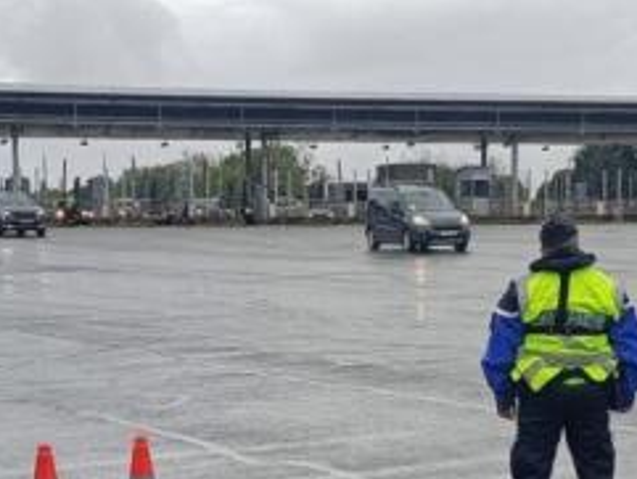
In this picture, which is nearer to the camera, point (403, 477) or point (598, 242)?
point (403, 477)

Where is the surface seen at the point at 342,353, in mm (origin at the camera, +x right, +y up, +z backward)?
(244, -1157, -17047)

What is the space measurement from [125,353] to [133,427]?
537 centimetres

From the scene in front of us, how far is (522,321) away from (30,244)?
4455cm

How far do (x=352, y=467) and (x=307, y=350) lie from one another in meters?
7.23

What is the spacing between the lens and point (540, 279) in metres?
7.20

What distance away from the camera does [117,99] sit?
78.7m

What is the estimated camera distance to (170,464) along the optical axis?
34.0ft

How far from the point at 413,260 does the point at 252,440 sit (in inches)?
1104

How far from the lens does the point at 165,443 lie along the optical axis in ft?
36.8

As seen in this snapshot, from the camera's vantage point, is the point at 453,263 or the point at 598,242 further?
the point at 598,242

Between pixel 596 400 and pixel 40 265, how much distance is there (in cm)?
3039

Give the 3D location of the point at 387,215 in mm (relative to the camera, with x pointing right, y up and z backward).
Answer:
(1813, 617, -44196)

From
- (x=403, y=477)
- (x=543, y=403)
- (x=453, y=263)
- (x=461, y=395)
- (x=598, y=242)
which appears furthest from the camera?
(x=598, y=242)

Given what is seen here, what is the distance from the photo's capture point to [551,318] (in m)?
7.11

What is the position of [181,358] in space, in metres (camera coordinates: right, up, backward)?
(-1.37, -1.19, -16.78)

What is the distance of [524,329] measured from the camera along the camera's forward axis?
7.20 m

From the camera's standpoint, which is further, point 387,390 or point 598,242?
point 598,242

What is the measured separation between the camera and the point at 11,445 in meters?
11.2

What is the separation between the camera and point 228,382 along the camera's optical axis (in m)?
14.7

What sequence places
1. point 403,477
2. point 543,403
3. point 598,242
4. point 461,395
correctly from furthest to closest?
point 598,242 > point 461,395 > point 403,477 > point 543,403

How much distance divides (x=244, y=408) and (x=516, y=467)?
5900mm

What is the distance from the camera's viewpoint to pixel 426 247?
43.1 m
